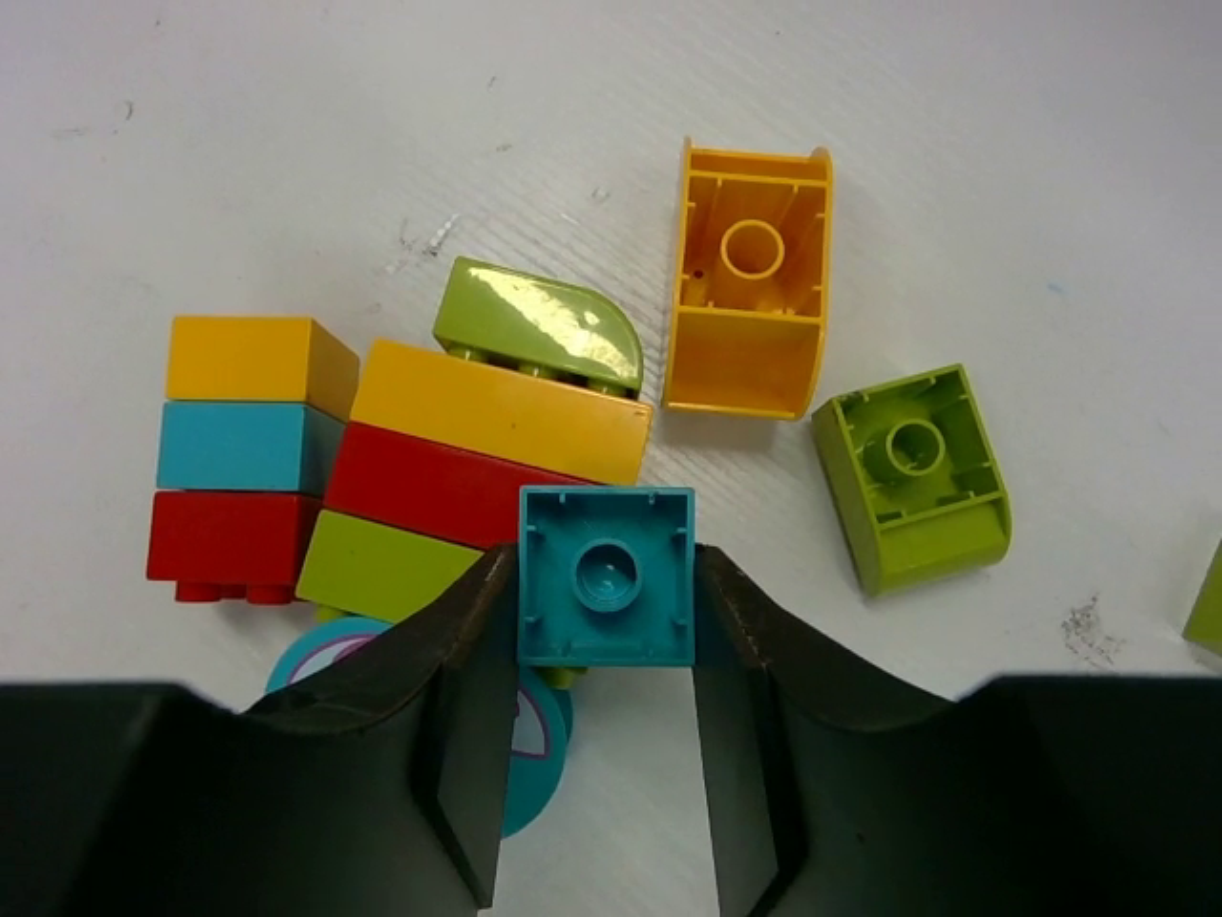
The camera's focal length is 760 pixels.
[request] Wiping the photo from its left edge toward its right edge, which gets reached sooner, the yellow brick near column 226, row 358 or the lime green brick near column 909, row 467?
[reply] the yellow brick
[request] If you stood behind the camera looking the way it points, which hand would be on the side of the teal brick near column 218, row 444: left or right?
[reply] left
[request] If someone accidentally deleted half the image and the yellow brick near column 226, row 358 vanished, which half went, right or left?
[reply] left
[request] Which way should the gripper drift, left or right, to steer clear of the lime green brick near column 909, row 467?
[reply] left
